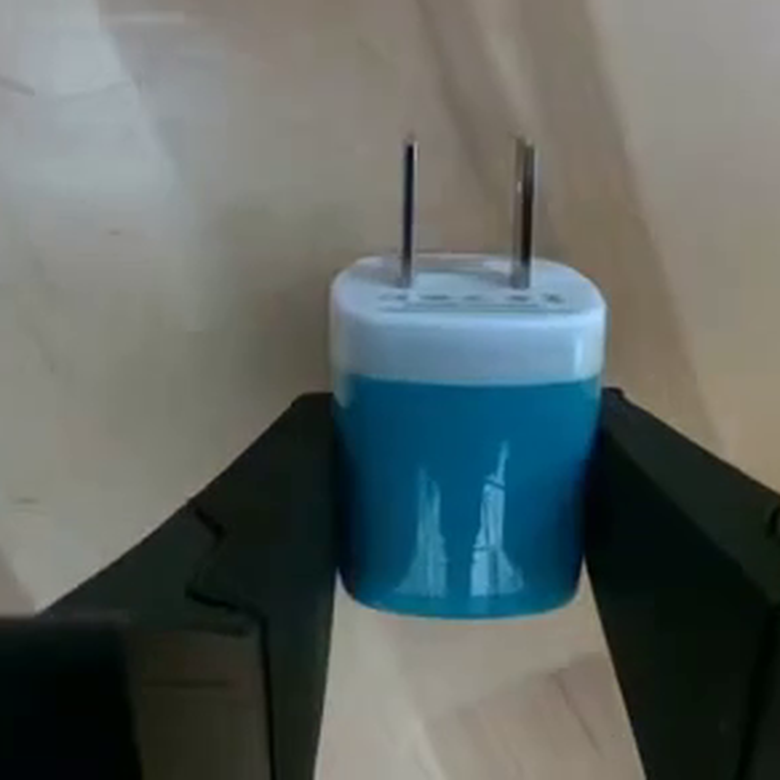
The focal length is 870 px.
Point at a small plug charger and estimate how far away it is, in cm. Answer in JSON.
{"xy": [466, 329], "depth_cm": 9.0}
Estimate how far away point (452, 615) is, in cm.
9.5
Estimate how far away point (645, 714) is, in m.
0.083
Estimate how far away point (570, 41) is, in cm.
11.6
